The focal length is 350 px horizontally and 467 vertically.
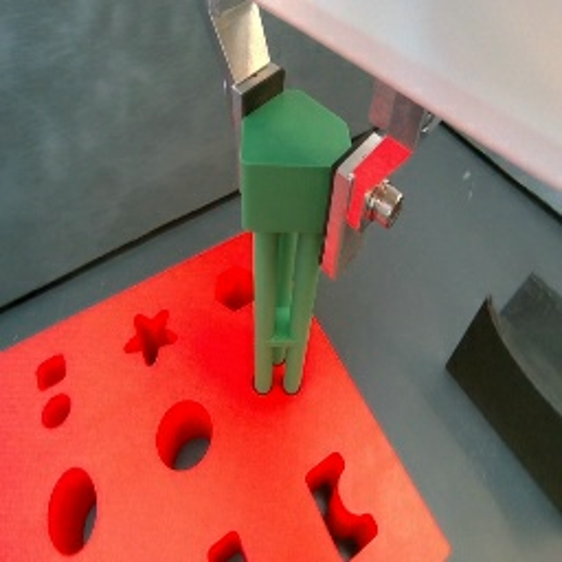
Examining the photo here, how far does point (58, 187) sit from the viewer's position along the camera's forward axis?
0.326 meters

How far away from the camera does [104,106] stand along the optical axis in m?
0.337

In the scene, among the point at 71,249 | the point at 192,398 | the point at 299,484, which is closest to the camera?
the point at 299,484

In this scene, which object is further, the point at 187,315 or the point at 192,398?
the point at 187,315

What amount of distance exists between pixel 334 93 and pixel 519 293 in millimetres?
276

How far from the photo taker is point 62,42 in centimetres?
32.0

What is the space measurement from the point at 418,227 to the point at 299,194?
0.305 m

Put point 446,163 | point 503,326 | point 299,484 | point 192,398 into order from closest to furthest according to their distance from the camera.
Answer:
point 299,484 → point 192,398 → point 503,326 → point 446,163

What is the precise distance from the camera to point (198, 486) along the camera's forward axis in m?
0.203

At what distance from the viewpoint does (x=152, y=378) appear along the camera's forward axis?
0.773 feet

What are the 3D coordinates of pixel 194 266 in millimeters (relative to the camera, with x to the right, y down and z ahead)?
(-66, -10, 285)

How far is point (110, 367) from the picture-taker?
0.784 feet

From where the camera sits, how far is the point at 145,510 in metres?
0.195

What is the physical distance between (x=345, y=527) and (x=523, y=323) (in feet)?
0.735

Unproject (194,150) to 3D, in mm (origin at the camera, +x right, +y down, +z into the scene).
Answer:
(-88, -110, 376)

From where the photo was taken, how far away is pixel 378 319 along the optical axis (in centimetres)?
32.5

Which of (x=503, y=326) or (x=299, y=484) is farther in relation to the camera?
(x=503, y=326)

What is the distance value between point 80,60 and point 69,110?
0.038m

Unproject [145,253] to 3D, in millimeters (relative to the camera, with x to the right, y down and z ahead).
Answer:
(-134, -23, 359)

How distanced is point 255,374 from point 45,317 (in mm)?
227

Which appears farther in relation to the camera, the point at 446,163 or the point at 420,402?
the point at 446,163

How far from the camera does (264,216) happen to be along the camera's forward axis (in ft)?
0.437
